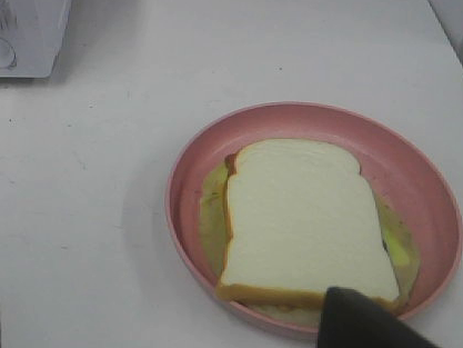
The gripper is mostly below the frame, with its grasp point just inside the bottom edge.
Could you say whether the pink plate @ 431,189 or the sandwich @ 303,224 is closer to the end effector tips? The sandwich
